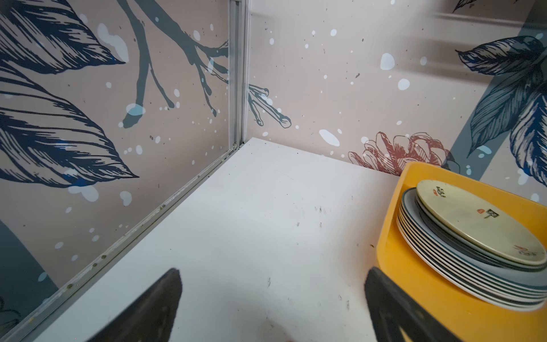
Input: Horizontal alignment with the cream lettered plate at (477,220) requires moving which way, left or right?
Output: right
Input: Horizontal alignment with the yellow plastic bin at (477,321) requires moving which way, left or right?
Output: right
Input: how far do the fingers have to go forward to get to the cream lettered plate at (477,220)
Use meters. Leave out the unit.
Output: 0.171
